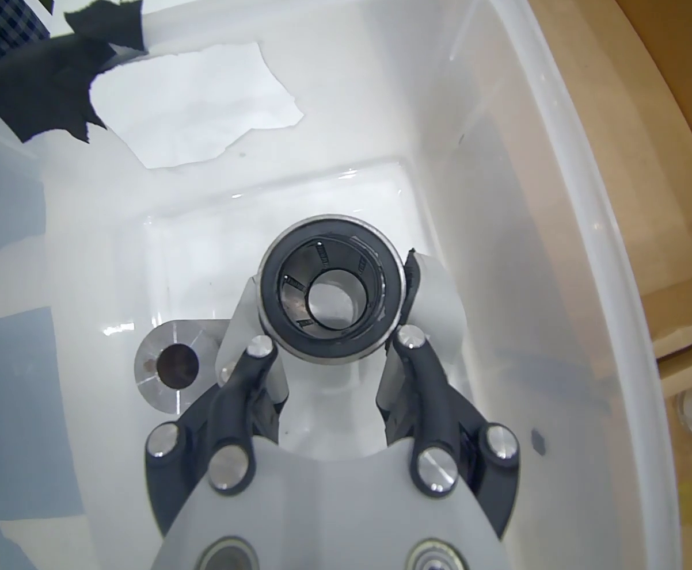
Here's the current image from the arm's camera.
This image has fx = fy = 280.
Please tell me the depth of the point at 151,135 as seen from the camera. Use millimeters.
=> Around 112 millimeters.
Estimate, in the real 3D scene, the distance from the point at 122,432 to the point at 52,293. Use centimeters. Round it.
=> Around 9 centimeters.
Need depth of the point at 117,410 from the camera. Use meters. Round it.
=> Around 0.15 meters.
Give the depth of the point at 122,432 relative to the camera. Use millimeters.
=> Around 151 millimeters.
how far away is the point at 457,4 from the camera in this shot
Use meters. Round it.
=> Around 0.08 meters.
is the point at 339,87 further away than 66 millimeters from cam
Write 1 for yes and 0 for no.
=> 1
